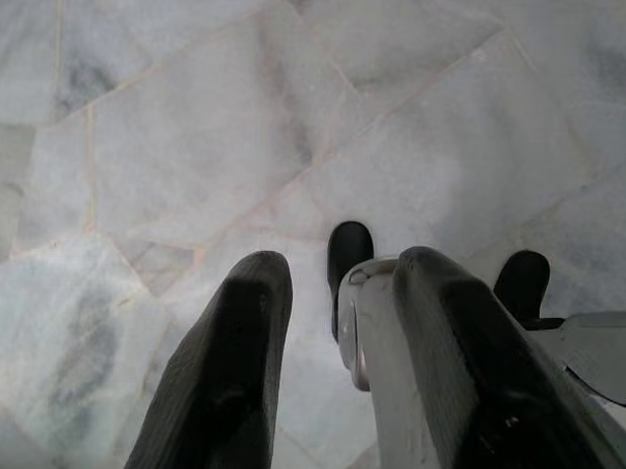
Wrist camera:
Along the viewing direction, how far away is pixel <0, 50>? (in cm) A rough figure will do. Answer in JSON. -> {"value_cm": 69}
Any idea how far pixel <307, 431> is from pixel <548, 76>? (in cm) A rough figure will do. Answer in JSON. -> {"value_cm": 70}
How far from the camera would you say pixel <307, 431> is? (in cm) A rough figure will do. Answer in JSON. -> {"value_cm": 68}
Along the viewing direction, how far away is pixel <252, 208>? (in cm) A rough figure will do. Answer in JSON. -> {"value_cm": 68}
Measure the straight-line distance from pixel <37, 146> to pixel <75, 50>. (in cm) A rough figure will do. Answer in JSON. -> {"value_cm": 17}
